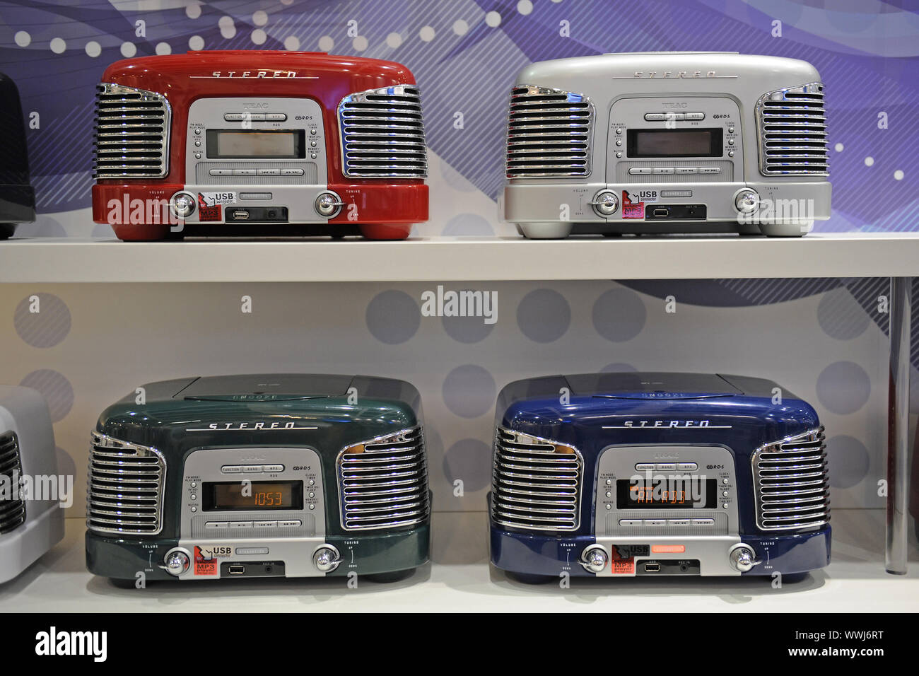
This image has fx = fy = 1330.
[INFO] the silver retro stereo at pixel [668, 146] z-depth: 1.39 metres.
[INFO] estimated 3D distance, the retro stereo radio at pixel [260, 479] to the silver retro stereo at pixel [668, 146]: 0.55 metres.
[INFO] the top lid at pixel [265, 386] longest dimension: 0.20 metres.
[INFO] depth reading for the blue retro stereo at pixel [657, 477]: 1.39 metres.
